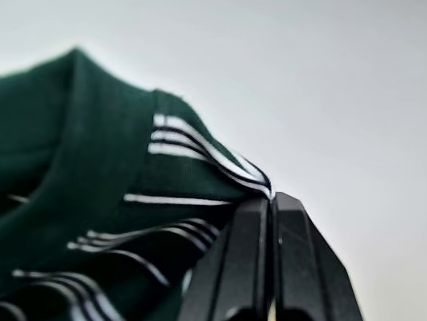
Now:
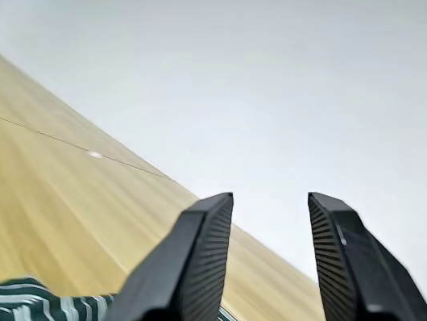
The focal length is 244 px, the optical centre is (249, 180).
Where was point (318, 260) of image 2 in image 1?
on the gripper
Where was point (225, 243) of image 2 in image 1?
on the gripper
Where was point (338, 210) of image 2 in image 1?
on the gripper
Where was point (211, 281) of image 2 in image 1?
on the gripper
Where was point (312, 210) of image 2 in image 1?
on the gripper
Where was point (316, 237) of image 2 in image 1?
on the gripper
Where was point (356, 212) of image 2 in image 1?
on the gripper
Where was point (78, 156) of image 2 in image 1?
out of view
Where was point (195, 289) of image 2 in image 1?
on the gripper
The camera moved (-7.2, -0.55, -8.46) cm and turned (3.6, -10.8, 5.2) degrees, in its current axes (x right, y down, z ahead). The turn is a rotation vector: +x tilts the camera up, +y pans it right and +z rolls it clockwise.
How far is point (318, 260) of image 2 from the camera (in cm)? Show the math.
In image 1: it moves with the camera, so can't triangulate
Depth ≈ 8.0 cm
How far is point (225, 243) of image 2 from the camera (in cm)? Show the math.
In image 1: it moves with the camera, so can't triangulate
Depth ≈ 8.7 cm
